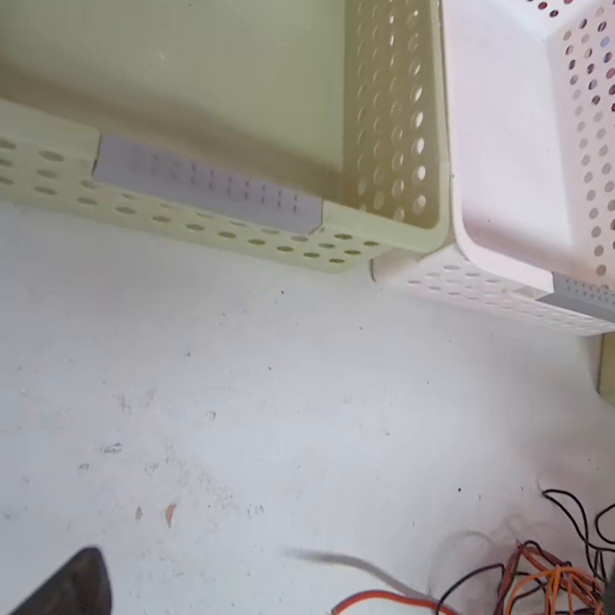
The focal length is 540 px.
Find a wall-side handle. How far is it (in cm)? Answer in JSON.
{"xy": [136, 168], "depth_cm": 17.6}
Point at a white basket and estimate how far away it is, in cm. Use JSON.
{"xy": [566, 252], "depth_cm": 42.2}
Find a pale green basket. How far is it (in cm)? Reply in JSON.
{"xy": [141, 23], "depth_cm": 28.0}
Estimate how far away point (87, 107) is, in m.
0.253
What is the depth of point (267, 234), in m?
0.244
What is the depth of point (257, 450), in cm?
25.3
